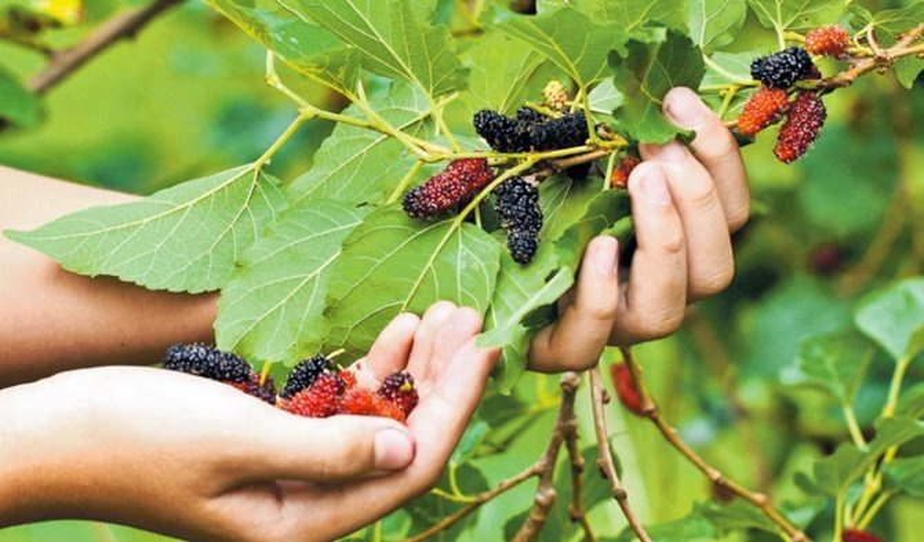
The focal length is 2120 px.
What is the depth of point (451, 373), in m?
0.66
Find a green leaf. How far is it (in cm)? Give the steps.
Position in the image: (406, 273)
Opposite edges: (328, 304), (495, 240)
Apparent size = √((495 - 328)² + (304 - 240)²) = 179 px
Actual size ≈ 5.8 cm
Distance = focal length · actual size / apparent size = 2120 · 5.8 / 179 = 68.7 cm
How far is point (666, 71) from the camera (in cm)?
64.4
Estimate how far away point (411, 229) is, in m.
0.69
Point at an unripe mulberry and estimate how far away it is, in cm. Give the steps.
Position in the image: (447, 188)
Opposite edges: (404, 211), (487, 166)
Apparent size = √((487 - 404)² + (211 - 166)²) = 94 px
Actual size ≈ 3.0 cm
Distance = focal length · actual size / apparent size = 2120 · 3.0 / 94 = 67.7 cm
